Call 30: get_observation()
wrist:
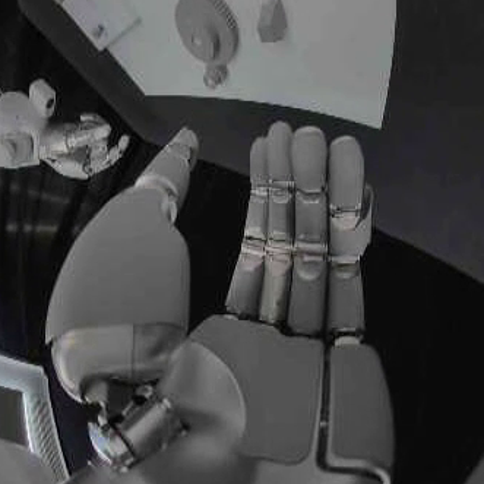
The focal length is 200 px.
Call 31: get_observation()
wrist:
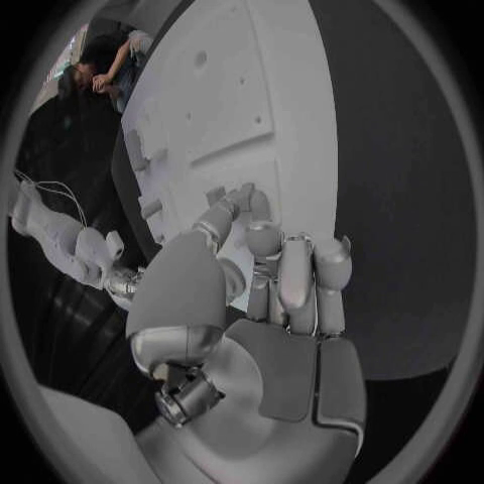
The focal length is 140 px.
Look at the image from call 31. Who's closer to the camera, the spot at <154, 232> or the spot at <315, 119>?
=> spot at <315, 119>
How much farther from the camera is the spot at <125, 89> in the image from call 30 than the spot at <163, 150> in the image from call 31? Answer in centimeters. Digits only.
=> 14.8
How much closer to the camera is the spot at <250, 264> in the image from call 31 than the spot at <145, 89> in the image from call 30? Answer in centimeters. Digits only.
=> 8.5
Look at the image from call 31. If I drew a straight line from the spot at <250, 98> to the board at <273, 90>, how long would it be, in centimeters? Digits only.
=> 2.0
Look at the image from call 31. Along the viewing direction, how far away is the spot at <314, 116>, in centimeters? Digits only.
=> 8.4
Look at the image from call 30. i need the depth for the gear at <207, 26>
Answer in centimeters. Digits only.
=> 11.2
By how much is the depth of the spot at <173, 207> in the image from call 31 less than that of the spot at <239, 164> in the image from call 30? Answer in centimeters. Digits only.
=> 13.3
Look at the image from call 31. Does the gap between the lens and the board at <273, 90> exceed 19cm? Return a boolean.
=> false
